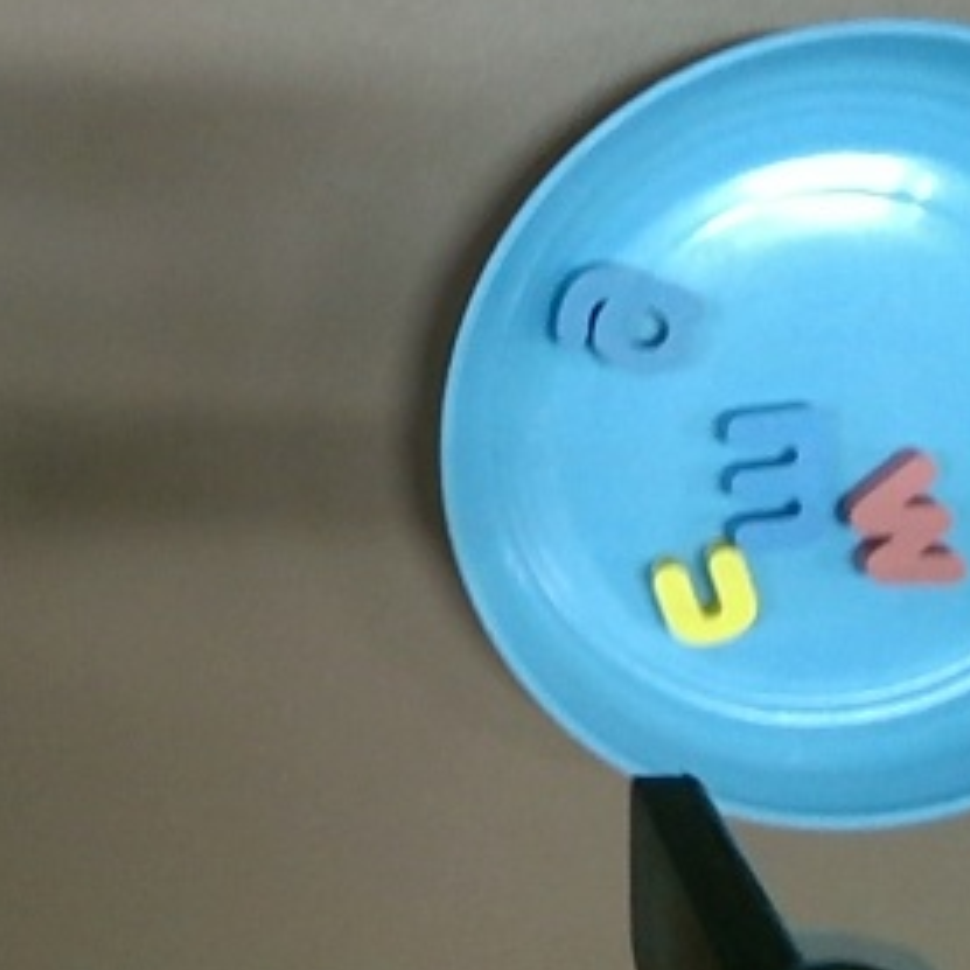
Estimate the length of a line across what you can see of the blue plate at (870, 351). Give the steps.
Real size ≈ 19.6 cm
Edges: (864, 22), (864, 824)
Size in pixels = 824 - 22 = 802 px
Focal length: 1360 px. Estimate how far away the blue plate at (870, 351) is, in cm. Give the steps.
Depth = focal length × real size / size in pixels = 1360 × 19.6 / 802 = 33.2 cm
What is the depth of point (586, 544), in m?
0.340
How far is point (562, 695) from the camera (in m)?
0.331
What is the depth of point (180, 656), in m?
0.359
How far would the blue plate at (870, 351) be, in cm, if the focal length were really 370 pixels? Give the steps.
Depth = focal length × real size / size in pixels = 370 × 19.6 / 802 = 9.0 cm
